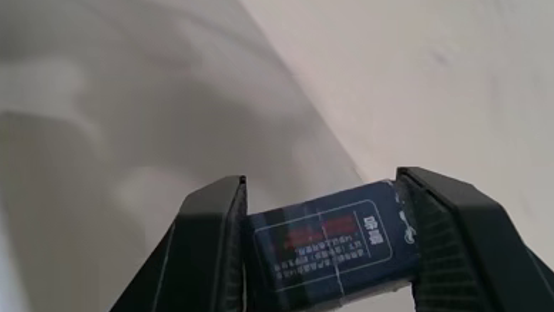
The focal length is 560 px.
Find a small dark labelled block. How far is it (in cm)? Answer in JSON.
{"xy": [328, 245], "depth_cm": 9.0}
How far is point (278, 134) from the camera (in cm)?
37.2
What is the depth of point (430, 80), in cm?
45.7
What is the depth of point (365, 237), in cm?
9.1
